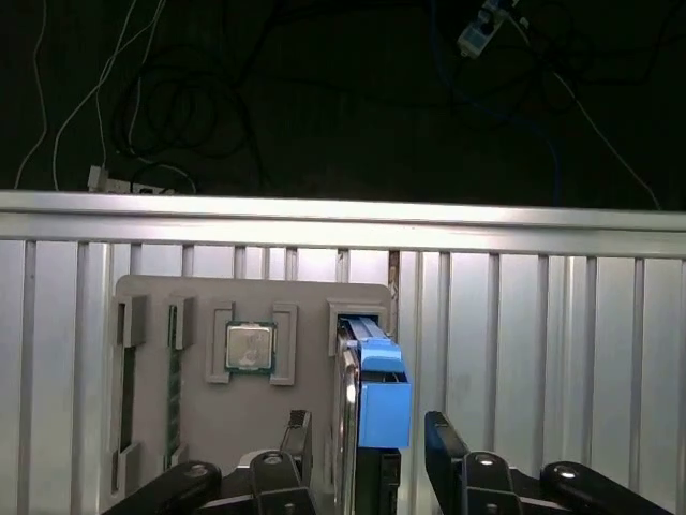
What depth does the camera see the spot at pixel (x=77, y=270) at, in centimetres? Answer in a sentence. Along the camera's viewing axis, the spot at pixel (x=77, y=270) is 32.1 centimetres out.
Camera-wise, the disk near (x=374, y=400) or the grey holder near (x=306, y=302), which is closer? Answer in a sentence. Looking at the disk near (x=374, y=400) and the grey holder near (x=306, y=302), the camera sits closer to the disk.
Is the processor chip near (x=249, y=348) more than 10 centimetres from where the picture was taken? Yes
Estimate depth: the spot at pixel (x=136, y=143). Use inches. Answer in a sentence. The depth of the spot at pixel (x=136, y=143) is 45.2 inches.
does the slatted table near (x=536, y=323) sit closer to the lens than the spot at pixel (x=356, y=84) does Yes
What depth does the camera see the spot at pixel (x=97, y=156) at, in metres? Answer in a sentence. Looking through the camera, the spot at pixel (x=97, y=156) is about 1.146 metres away.
